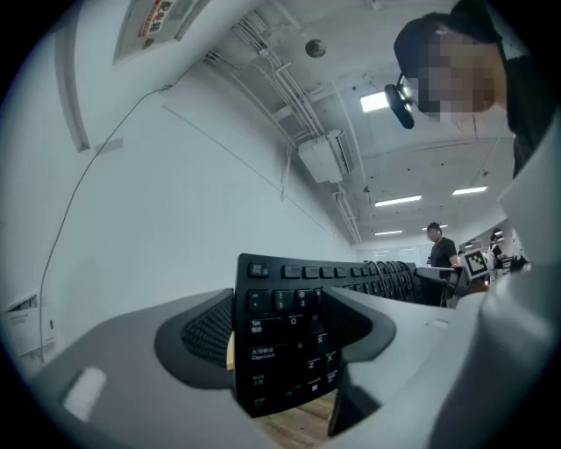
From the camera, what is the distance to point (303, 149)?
1.300ft

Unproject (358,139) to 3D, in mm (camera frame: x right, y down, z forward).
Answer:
(300, -329, 421)

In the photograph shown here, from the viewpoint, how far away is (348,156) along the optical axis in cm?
44.1

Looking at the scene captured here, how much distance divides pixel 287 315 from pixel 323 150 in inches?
18.69

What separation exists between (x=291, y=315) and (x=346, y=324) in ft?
0.130

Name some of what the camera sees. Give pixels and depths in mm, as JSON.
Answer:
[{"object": "keyboard", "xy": [286, 337], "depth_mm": 74}]

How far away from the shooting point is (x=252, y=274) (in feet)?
0.290

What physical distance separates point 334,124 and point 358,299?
1.679ft

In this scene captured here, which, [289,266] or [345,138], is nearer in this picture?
[289,266]

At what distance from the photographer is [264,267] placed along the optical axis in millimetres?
94

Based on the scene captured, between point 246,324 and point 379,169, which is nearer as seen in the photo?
point 246,324

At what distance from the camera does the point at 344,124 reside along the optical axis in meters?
0.378

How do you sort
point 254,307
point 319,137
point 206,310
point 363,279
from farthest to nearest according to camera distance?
point 319,137
point 363,279
point 254,307
point 206,310

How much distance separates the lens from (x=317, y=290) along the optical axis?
9.7cm

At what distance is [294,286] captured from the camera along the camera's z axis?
0.096 meters

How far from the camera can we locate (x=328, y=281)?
0.346 feet

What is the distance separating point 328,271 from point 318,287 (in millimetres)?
16

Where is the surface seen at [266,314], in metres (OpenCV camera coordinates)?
(-0.010, 0.061, 0.079)
